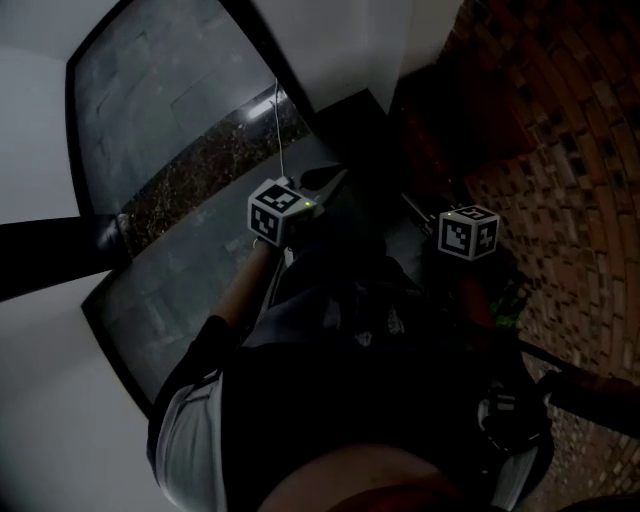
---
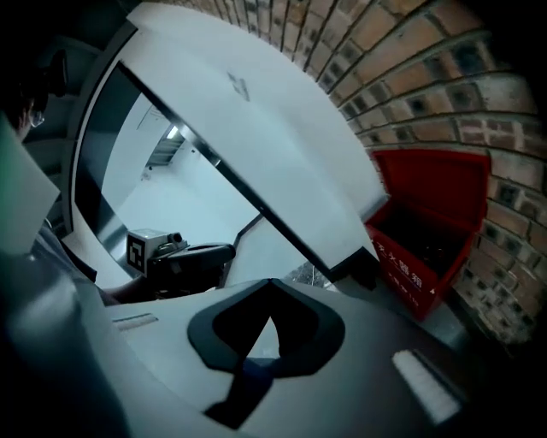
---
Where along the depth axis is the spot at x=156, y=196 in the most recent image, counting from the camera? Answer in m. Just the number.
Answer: 2.306
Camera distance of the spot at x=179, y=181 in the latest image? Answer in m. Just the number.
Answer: 3.334
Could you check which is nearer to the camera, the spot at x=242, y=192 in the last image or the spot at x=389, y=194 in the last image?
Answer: spot at x=389, y=194 in the last image
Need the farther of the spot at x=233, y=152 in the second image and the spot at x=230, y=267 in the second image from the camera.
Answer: spot at x=230, y=267 in the second image
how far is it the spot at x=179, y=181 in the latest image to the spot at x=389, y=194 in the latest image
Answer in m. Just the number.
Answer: 4.455
